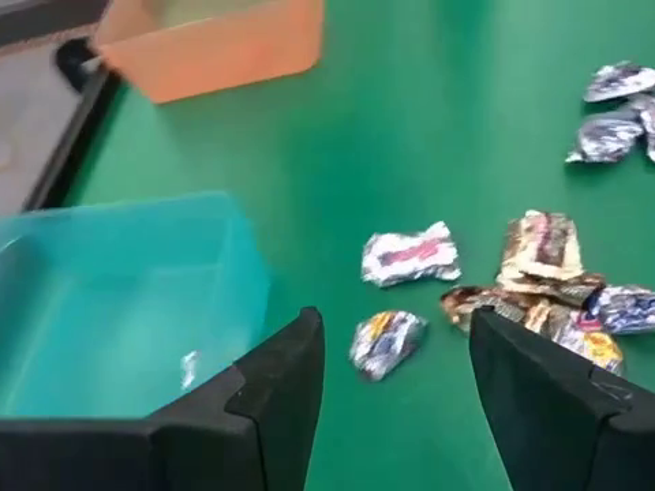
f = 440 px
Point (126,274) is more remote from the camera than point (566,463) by 0.25 metres.
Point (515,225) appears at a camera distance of 0.24 metres.
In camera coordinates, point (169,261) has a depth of 0.30 metres.
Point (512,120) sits 0.29 metres from the camera.
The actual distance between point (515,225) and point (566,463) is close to 0.19 metres.
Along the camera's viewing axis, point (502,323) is 0.09 metres out.
